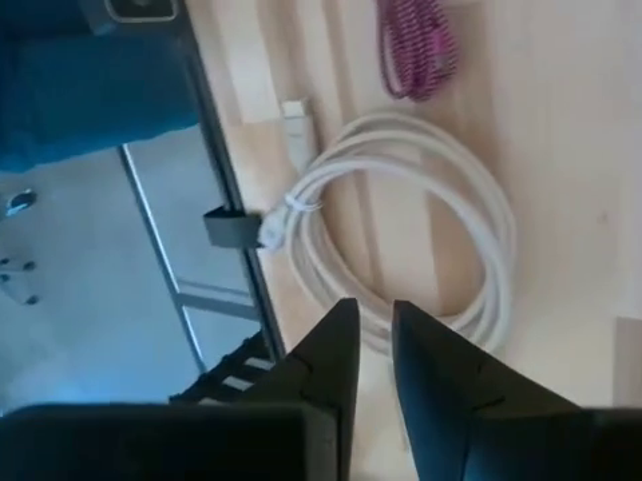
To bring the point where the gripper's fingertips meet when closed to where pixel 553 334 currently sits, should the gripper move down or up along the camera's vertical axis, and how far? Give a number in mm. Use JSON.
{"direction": "down", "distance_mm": 31}

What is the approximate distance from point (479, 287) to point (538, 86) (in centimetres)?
10.9

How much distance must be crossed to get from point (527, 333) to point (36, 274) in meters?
2.203

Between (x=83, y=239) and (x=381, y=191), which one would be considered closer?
(x=381, y=191)

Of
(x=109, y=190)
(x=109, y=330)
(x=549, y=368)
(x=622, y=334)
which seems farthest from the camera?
(x=109, y=330)

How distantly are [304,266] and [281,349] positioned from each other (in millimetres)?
104

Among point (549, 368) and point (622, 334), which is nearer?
point (622, 334)

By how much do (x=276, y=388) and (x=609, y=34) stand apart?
184 millimetres

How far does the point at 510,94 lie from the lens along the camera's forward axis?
19.2cm

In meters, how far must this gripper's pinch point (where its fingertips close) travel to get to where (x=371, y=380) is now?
0.235

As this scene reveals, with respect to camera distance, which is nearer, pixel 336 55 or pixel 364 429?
pixel 336 55

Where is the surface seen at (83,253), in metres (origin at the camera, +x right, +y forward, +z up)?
(-0.891, 1.674, -0.049)

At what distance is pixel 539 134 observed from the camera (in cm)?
19.2

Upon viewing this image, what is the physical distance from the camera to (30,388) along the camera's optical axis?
2.633 m

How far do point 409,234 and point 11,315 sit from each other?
266.6 cm

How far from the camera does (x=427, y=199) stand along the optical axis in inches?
9.36

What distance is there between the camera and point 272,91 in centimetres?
26.6

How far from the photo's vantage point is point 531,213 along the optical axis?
8.19 inches

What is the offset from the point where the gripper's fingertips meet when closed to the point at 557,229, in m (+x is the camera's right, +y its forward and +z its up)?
(0.098, 0.096, 0.025)

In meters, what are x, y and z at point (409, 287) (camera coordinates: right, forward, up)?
(0.055, 0.269, -0.029)

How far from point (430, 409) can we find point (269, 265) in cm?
26.4

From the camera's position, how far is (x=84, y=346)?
201.6cm

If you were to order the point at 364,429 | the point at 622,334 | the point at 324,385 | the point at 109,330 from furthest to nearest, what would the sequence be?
the point at 109,330
the point at 364,429
the point at 622,334
the point at 324,385

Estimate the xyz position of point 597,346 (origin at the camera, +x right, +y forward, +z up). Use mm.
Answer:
(141, 217, -54)

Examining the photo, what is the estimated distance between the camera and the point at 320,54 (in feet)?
0.781

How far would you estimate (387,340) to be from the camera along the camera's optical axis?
0.294m

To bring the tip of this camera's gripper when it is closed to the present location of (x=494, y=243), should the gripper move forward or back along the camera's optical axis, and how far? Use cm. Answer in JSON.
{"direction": "forward", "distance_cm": 10.8}
